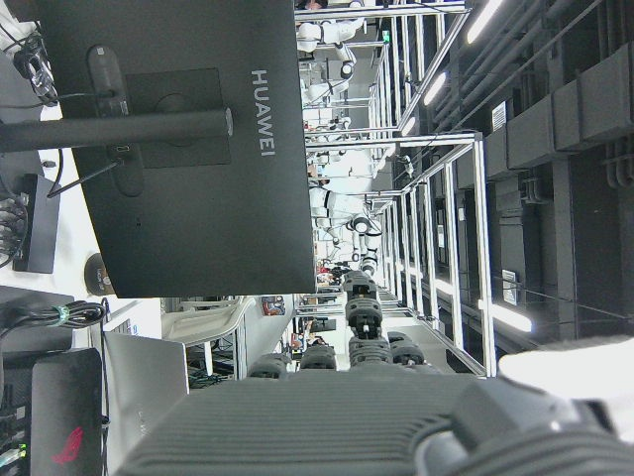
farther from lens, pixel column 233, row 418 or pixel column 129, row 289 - Pixel column 129, row 289.
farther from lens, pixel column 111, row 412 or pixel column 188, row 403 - Pixel column 111, row 412.
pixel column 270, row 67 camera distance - 57.6 centimeters.
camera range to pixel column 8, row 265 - 62.1 centimeters.
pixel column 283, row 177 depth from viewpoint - 63.5 centimeters.
